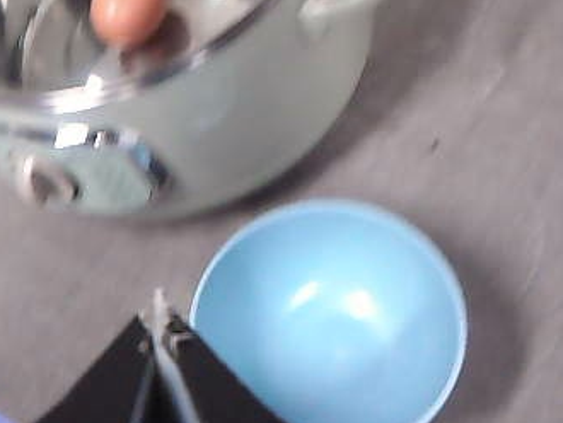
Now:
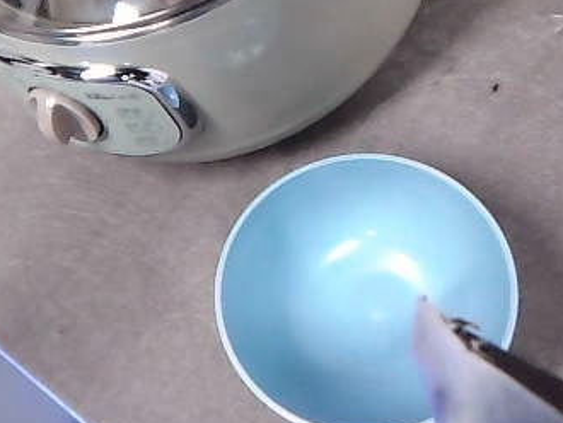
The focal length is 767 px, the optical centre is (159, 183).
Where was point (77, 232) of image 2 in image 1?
[53, 293]
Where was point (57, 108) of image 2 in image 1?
[35, 170]
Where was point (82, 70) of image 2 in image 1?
[58, 135]
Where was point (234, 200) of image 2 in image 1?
[202, 253]
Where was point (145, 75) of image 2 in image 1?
[118, 138]
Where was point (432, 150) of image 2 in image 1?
[381, 203]
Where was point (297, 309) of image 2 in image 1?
[266, 353]
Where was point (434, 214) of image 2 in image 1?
[385, 256]
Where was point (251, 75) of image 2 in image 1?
[215, 135]
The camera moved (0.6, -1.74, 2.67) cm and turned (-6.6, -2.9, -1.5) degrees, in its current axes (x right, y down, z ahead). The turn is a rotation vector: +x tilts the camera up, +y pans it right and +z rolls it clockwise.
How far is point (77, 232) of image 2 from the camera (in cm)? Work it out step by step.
Match in image 1: (53, 293)
Lens distortion: small
Without the rotation = (53, 293) rotated by (6.6, 2.9, 1.5) degrees = (92, 201)
Shift in y = 201 − 232 = -31 px
Pixels from centre = 201 − 183 = 18 px
Depth = (focal length × move down − pixels from centre × move ahead) ÷ shift = (767 × (-1.74) − 18 × 2.67) ÷ (-31) = (-1334.58 − 48.06) ÷ (-31) = -1382.64 ÷ (-31) = 44.6 cm
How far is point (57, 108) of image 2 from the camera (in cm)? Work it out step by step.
Match in image 1: (35, 170)
Lens distortion: small
Without the rotation = (35, 170) rotated by (6.6, 2.9, 1.5) degrees = (75, 79)
Shift in y = 79 − 108 = -29 px
Pixels from centre = 79 − 183 = -104 px
Depth = (focal length × move down − pixels from centre × move ahead) ÷ shift = (767 × (-1.74) − (-104) × 2.67) ÷ (-29) = (-1334.58 − (-277.68)) ÷ (-29) = -1056.9 ÷ (-29) = 36.4 cm
